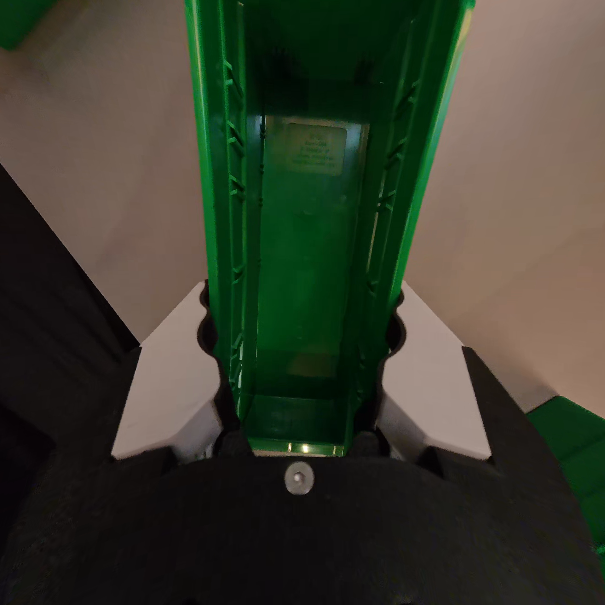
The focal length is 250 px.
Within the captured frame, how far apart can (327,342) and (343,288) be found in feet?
0.15

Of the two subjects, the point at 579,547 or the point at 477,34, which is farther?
the point at 477,34

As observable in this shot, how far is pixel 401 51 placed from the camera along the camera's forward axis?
0.406 feet

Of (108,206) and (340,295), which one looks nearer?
(340,295)

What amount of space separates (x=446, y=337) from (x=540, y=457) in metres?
0.04

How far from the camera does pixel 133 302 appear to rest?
0.23 m

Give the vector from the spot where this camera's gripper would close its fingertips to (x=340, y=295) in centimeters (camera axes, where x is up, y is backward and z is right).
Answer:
(-0.9, -4.0, 2.8)

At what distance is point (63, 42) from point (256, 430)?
1.026 feet

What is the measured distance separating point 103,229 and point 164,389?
0.22 metres

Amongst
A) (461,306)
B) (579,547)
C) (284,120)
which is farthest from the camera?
(461,306)

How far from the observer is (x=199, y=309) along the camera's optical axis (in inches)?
4.04

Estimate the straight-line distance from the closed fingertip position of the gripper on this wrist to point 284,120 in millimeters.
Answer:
104

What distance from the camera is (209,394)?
6.9 centimetres

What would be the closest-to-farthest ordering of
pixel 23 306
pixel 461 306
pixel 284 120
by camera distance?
pixel 284 120 → pixel 461 306 → pixel 23 306

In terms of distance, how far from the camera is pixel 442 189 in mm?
198

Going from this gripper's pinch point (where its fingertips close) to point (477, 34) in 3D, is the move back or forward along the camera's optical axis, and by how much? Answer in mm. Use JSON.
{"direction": "forward", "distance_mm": 19}

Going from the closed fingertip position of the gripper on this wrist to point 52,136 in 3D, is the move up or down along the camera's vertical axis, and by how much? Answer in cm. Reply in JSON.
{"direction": "up", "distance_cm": 11.6}

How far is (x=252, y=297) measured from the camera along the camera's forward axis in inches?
6.88

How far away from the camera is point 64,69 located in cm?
18.7

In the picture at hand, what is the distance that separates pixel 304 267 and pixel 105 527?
16.0 centimetres

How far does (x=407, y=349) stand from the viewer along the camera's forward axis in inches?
3.36

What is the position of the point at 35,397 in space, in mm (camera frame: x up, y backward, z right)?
(-99, -265, -279)

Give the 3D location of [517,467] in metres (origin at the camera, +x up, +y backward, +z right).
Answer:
(-0.036, -0.055, 0.047)

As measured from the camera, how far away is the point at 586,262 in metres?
0.21

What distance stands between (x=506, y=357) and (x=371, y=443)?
9.58 inches

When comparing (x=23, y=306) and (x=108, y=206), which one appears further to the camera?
(x=23, y=306)

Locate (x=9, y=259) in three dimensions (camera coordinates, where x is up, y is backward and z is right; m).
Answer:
(0.040, -0.236, -0.272)
